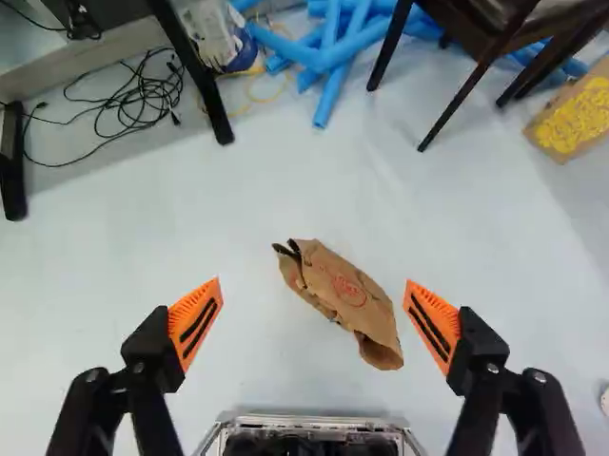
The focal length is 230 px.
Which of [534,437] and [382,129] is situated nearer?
[534,437]

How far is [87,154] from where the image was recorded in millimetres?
931

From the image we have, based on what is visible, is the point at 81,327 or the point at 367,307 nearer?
the point at 367,307

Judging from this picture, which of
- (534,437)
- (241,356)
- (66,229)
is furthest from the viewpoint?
(66,229)

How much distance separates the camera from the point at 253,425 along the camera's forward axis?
65.5 cm

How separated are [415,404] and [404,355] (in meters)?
0.148

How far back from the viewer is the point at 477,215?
871 millimetres

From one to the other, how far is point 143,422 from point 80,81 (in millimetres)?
1612

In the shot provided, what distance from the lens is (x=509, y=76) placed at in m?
1.014

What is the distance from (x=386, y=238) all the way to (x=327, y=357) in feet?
1.524

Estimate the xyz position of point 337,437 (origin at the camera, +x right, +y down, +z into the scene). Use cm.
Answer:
(6.5, 56.2, 62.9)

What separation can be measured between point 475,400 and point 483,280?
917 mm

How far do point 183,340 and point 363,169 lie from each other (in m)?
0.890

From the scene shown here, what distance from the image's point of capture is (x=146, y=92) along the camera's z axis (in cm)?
99.5

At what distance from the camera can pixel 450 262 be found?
83.0 cm

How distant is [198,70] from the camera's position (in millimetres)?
805

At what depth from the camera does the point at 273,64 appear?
0.975 meters

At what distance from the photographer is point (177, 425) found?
0.716 meters

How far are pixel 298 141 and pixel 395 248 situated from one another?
0.579 meters

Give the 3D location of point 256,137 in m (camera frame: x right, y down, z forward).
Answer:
(-0.239, -0.417, 0.940)

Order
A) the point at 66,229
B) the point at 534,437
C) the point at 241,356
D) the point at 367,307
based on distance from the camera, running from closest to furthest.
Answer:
1. the point at 534,437
2. the point at 367,307
3. the point at 241,356
4. the point at 66,229

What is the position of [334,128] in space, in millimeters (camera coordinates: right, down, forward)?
(86, -455, 946)

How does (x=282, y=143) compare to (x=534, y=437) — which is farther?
(x=282, y=143)
